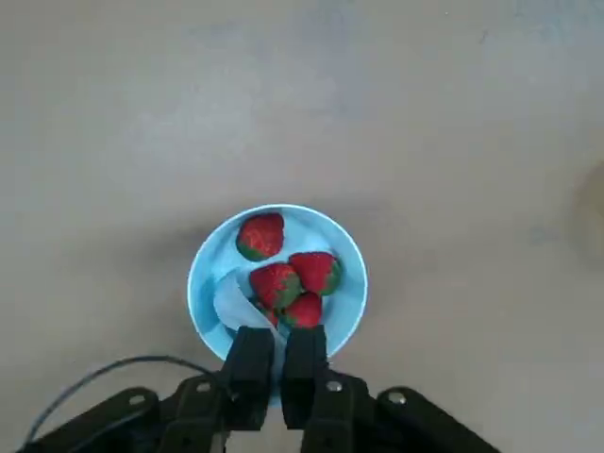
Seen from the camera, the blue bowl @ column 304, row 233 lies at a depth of 11 in.
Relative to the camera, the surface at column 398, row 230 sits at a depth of 12 in.
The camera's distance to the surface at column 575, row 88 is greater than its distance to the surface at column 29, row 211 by 3 in.
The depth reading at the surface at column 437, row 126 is 12 in.
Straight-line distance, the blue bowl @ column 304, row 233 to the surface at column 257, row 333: 6 in.
